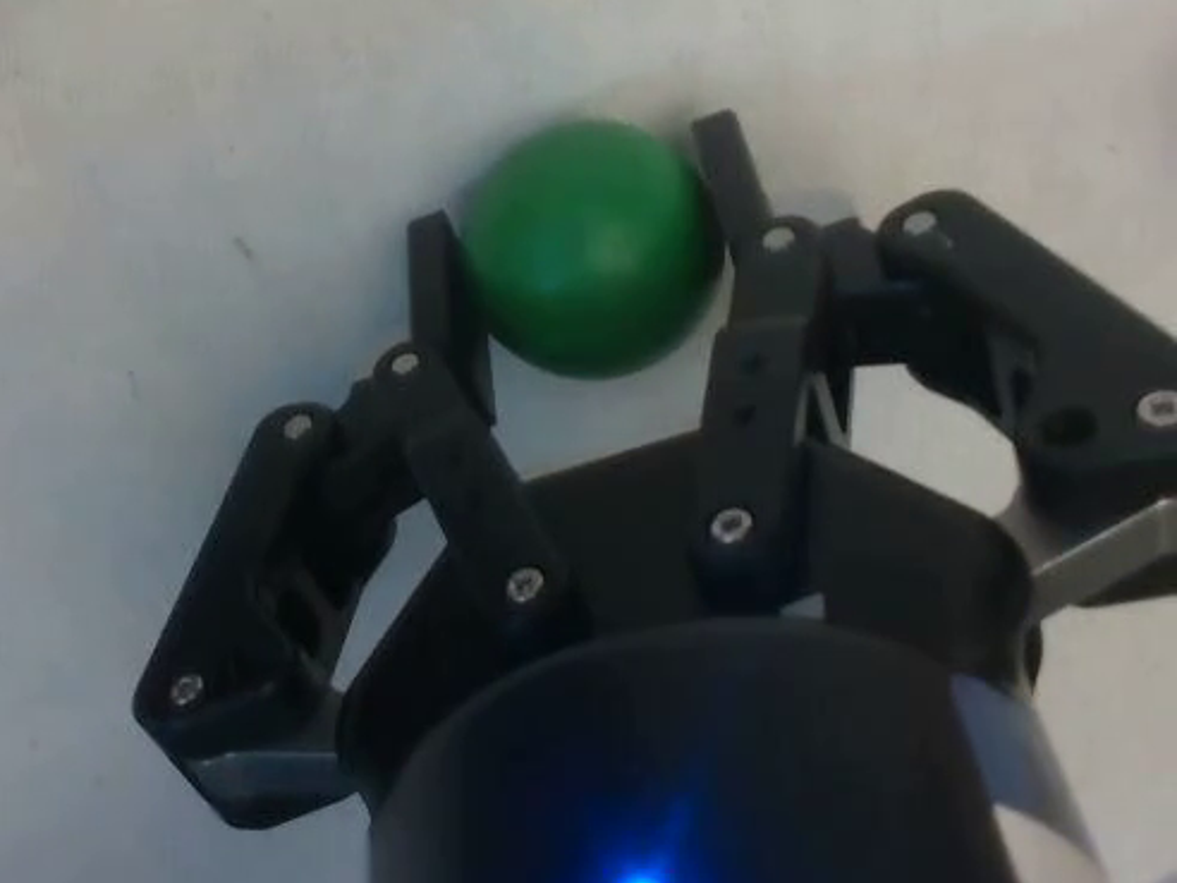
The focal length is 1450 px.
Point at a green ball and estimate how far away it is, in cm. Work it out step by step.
Position in the image: (584, 247)
Opposite edges: (476, 292), (709, 204)
Size in the image = sqrt((709 - 476)^2 + (292 - 204)^2) = 249 px
Real size ≈ 3.9 cm
Distance from the camera = focal length * real size / size in the image = 1450 * 3.9 / 249 = 22.7 cm
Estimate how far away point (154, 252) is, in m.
0.264
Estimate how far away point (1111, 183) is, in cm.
26.8
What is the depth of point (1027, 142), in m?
0.262
